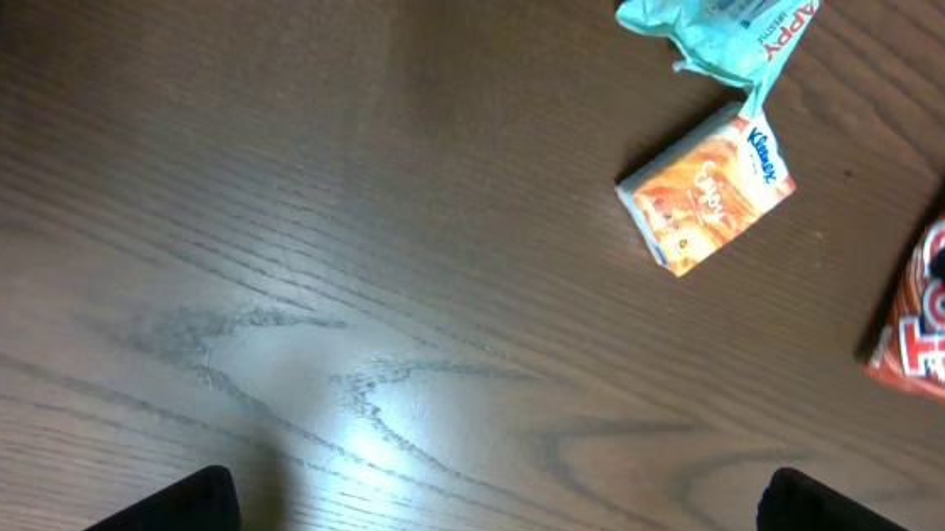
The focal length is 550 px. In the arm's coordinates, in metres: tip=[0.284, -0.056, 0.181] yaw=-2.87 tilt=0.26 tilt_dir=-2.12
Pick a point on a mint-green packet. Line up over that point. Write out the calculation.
Mint-green packet: at (734, 36)
Where the gripper would land: (423, 266)
Gap right in the picture ≈ 0.131 m
Gap up in the picture ≈ 0.105 m
Picture right, in the arm's axes = (cos(yaw), sin(yaw)) = (cos(-2.87), sin(-2.87)) = (-0.963, -0.268)
Picture up, in the arm's axes = (-sin(yaw), cos(yaw)) = (0.268, -0.963)
Move = gap right × picture right + gap up × picture up = 0.131 × (-0.963, -0.268) + 0.105 × (0.268, -0.963) = (-0.098, -0.136) m
Goal = tip + move = (0.284, -0.056) + (-0.098, -0.136) = (0.186, -0.192) m
Distance to move = √((-0.098)² + (-0.136)²) = 0.168 m
Already lined up (within 0.02 m)? 0.168 ≥ 0.02, so no
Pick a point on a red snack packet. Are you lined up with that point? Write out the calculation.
Red snack packet: at (934, 327)
Where the gripper would land: (423, 266)
Gap right in the picture ≈ 0.288 m
Gap up in the picture ≈ -0.039 m
Picture right, in the arm's axes = (cos(yaw), sin(yaw)) = (cos(-2.87), sin(-2.87)) = (-0.963, -0.268)
Picture up, in the arm's axes = (-sin(yaw), cos(yaw)) = (0.268, -0.963)
Move = gap right × picture right + gap up × picture up = 0.288 × (-0.963, -0.268) + (-0.039) × (0.268, -0.963) = (-0.288, -0.040) m
Goal = tip + move = (0.284, -0.056) + (-0.288, -0.040) = (-0.004, -0.096) m
Distance to move = √((-0.288)² + (-0.040)²) = 0.291 m
Lined up (within 0.02 m)? 0.291 ≥ 0.02, so no
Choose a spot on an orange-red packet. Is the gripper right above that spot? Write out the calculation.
Orange-red packet: at (704, 191)
Where the gripper would land: (423, 266)
Gap right in the picture ≈ 0.131 m
Gap up in the picture ≈ 0.039 m
Picture right, in the arm's axes = (cos(yaw), sin(yaw)) = (cos(-2.87), sin(-2.87)) = (-0.963, -0.268)
Picture up, in the arm's axes = (-sin(yaw), cos(yaw)) = (0.268, -0.963)
Move = gap right × picture right + gap up × picture up = 0.131 × (-0.963, -0.268) + 0.039 × (0.268, -0.963) = (-0.116, -0.073) m
Goal = tip + move = (0.284, -0.056) + (-0.116, -0.073) = (0.168, -0.129) m
Distance to move = √((-0.116)² + (-0.073)²) = 0.137 m
Lined up (within 0.02 m)? 0.137 ≥ 0.02, so no
